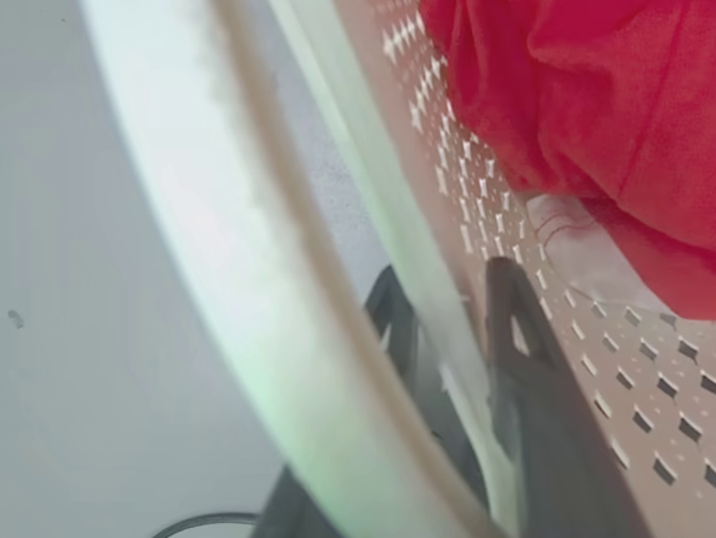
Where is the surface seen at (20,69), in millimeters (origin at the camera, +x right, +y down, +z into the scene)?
(-208, -125, 411)

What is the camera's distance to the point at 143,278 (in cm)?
44.2

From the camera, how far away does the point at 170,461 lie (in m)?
0.472

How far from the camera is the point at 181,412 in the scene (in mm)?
461

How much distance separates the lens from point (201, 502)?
1.537ft

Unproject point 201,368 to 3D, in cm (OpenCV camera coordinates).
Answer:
(-10.5, 6.8, 44.8)

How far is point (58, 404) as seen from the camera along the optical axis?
0.488 meters

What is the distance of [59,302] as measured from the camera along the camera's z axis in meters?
0.462

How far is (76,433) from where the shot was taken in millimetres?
491

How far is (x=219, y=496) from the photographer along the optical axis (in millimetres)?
462

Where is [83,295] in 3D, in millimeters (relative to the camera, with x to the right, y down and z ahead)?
(-186, 18, 456)

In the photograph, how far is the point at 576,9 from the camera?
0.502ft
